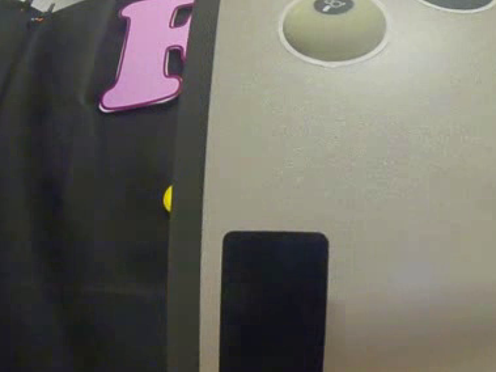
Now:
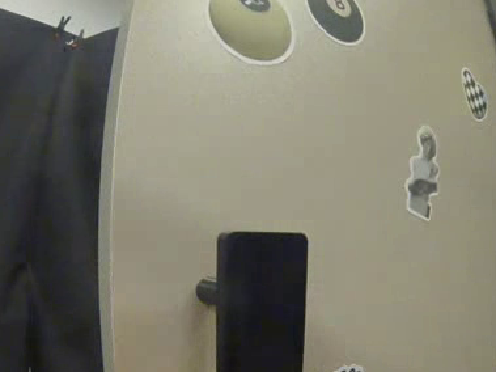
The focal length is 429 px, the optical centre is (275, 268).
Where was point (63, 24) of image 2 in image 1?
out of view
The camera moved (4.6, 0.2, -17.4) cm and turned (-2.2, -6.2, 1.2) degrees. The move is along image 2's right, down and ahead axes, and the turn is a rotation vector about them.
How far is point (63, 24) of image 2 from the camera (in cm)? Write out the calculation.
Same point in image 1: out of view, so can't triangulate
Depth by eye ≈ 97.6 cm
